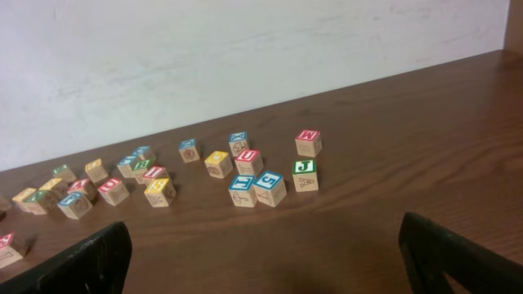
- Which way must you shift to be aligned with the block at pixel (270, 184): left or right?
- right
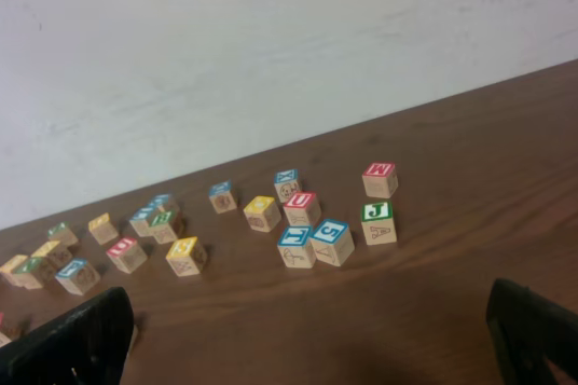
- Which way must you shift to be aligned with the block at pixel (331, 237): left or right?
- right
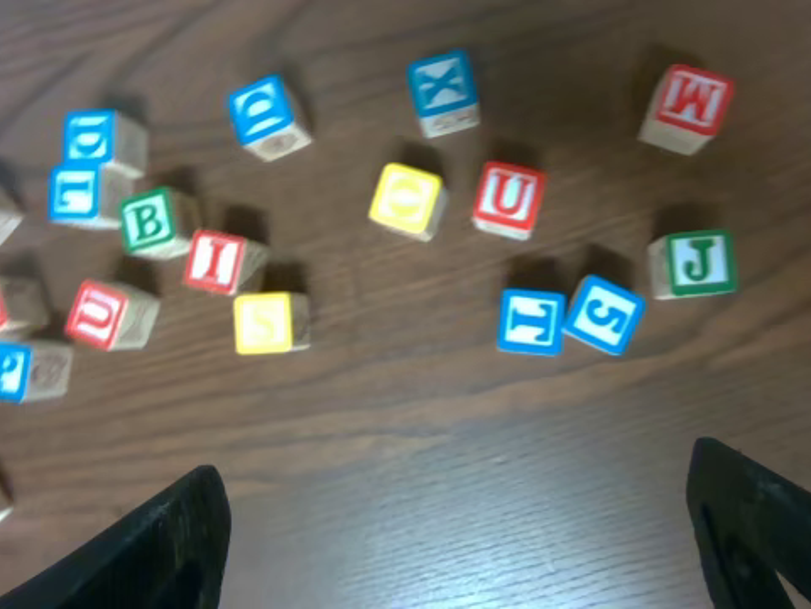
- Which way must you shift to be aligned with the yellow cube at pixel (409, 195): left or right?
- left
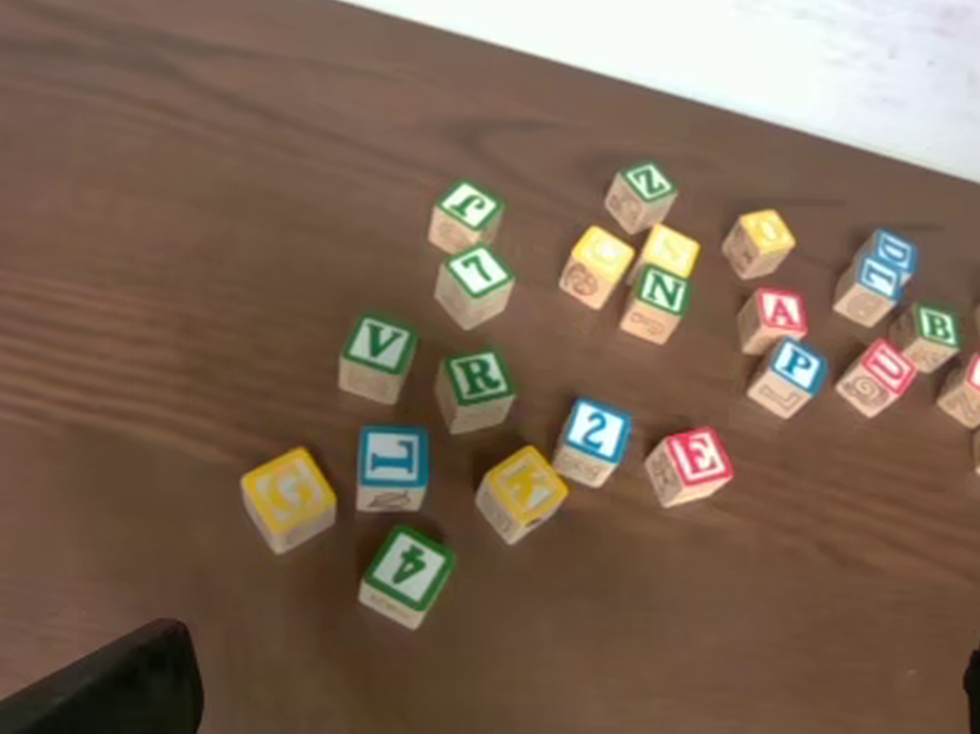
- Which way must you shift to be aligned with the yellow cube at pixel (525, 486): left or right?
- left
